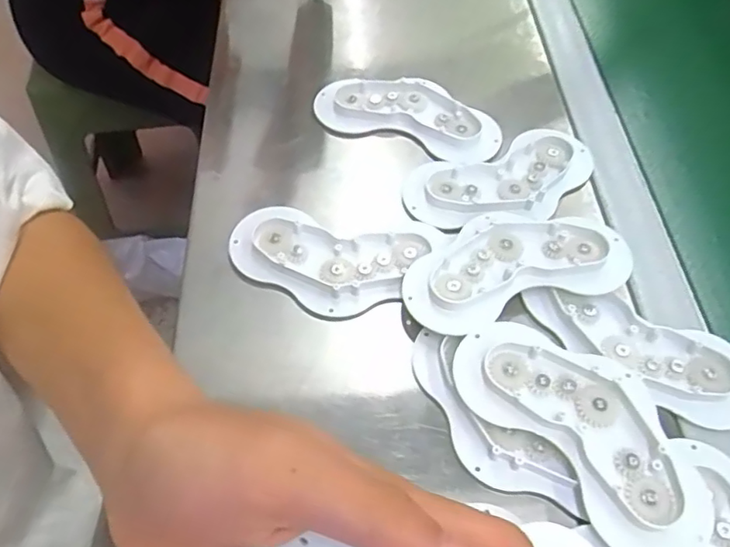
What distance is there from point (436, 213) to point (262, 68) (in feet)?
0.737

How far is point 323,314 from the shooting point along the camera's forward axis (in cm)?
37.9

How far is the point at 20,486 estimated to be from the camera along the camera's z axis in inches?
12.45

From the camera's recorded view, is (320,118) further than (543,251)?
Yes

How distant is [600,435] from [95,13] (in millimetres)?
763

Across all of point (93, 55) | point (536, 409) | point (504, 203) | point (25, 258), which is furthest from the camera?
point (93, 55)

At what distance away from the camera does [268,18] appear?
0.551 meters

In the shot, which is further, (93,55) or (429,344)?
(93,55)

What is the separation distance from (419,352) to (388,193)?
0.411ft

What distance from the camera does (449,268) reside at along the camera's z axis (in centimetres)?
37.6

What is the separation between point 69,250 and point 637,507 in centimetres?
31.7

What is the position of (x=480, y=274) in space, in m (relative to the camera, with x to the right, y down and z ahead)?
(0.073, 0.001, 0.372)

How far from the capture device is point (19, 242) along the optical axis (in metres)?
0.298

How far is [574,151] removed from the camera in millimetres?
440

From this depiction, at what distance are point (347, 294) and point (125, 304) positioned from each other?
0.151m

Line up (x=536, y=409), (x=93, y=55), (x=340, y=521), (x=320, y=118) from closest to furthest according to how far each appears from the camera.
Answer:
(x=340, y=521)
(x=536, y=409)
(x=320, y=118)
(x=93, y=55)

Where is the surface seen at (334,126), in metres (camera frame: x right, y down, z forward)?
(-0.024, -0.117, 0.468)

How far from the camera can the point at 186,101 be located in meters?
0.785

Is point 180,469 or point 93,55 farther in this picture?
point 93,55

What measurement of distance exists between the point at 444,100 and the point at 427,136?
3.6cm

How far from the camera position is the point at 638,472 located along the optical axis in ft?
1.002

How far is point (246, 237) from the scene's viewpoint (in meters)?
0.399

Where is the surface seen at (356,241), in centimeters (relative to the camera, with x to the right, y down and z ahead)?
(-0.6, -2.2, 39.5)
